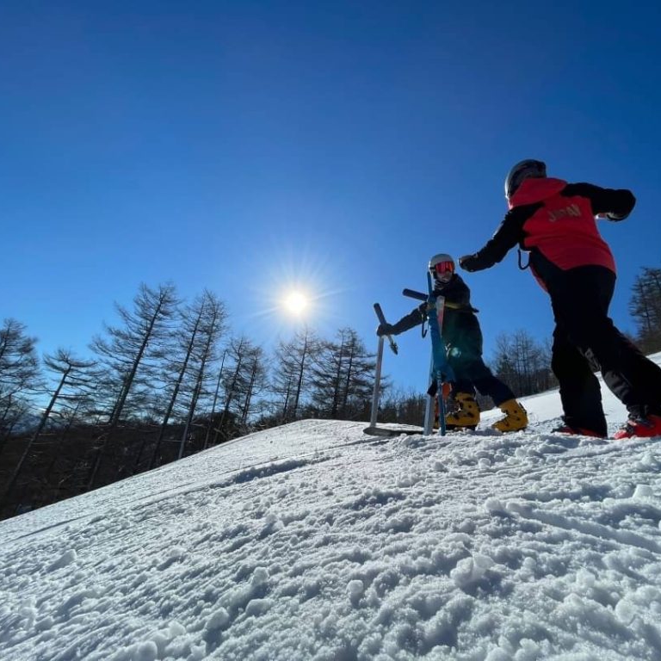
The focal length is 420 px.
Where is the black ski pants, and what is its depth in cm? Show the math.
Location: (607, 351)
Edge pixels: (552, 268), (635, 414)
Size in pixels = sqrt((635 - 552)**2 + (414 - 268)**2) = 168 px
True size ~ 79.8 cm
Depth = focal length * true size / size in pixels = 420 * 79.8 / 168 = 199.5 cm
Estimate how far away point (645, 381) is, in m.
1.737
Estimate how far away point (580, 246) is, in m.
2.063
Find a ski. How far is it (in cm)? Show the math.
Location: (439, 349)
Edge pixels: (428, 273), (444, 434)
Size in pixels = sqrt((444 - 428)**2 + (434 - 273)**2) = 162 px
True size ~ 122.5 cm
Depth = focal length * true size / size in pixels = 420 * 122.5 / 162 = 317.6 cm
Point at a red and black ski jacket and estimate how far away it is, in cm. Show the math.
Location: (556, 225)
Edge pixels: (460, 261), (633, 203)
Size in pixels = sqrt((633 - 460)**2 + (261 - 203)**2) = 182 px
True size ~ 96.0 cm
Depth = focal length * true size / size in pixels = 420 * 96.0 / 182 = 221.5 cm
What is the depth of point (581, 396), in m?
2.192
